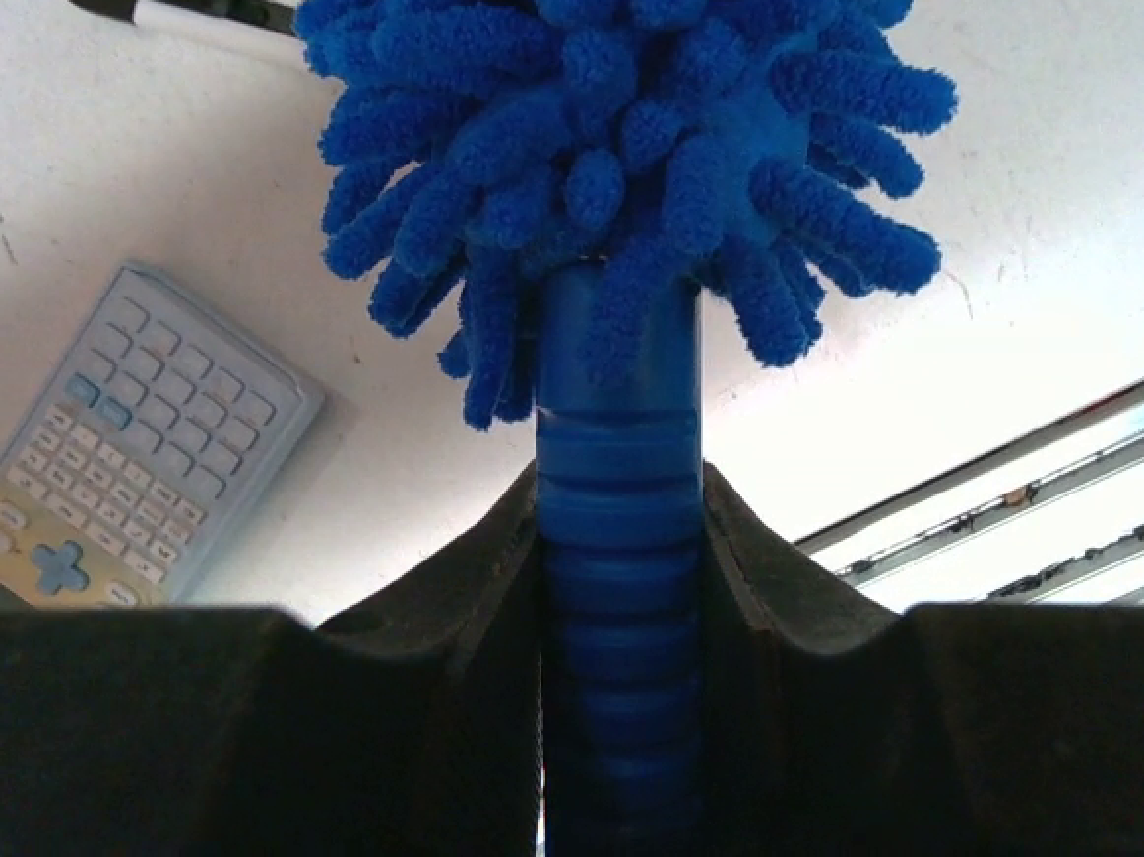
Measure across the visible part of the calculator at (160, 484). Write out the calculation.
Actual size ≈ 8.0 cm
Edge pixels: (37, 399), (230, 533)
Size in pixels = sqrt((230 - 37)^2 + (533 - 399)^2) = 235 px
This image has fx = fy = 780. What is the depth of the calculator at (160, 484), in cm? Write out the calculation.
Distance = focal length * actual size / size in pixels = 780 * 8.0 / 235 = 26.6 cm
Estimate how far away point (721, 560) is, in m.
0.097
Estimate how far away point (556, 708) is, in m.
0.113
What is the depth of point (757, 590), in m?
0.086
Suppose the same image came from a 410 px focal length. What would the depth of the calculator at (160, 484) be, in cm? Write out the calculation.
Distance = focal length * actual size / size in pixels = 410 * 8.0 / 235 = 14.0 cm
